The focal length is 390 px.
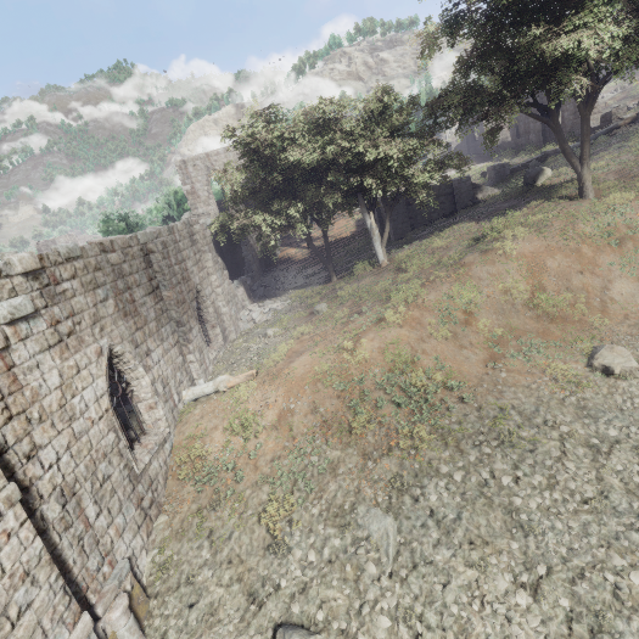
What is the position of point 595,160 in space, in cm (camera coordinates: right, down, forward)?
(1654, -956, 2264)

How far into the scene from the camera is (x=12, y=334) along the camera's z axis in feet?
25.5

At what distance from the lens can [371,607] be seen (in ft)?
26.1

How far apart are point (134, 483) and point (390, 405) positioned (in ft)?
23.2

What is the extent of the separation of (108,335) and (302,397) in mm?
5747

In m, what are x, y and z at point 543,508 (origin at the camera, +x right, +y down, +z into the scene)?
(4.93, 4.13, 8.63)

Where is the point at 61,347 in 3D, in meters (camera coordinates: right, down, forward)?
(-5.83, 0.61, 8.95)

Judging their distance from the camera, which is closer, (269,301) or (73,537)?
(73,537)

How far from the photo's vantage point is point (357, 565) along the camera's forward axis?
28.3 feet

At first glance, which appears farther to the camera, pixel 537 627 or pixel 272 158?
pixel 272 158

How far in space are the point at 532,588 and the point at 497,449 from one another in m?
3.02

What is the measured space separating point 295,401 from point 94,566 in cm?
606

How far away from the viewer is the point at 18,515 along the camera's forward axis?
22.0ft

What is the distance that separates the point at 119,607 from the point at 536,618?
8029 mm

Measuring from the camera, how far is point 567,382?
11453 millimetres

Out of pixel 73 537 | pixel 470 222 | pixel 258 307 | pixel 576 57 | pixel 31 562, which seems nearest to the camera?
pixel 31 562

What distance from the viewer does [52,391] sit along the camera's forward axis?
8.36 m

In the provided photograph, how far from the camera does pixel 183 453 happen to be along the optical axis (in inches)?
464

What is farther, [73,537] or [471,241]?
[471,241]

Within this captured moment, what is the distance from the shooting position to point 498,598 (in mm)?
7538

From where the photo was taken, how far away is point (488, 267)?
48.9 feet

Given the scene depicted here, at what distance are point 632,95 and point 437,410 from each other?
2188 inches

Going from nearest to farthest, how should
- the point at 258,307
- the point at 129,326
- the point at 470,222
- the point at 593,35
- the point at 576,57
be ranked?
1. the point at 129,326
2. the point at 593,35
3. the point at 576,57
4. the point at 470,222
5. the point at 258,307
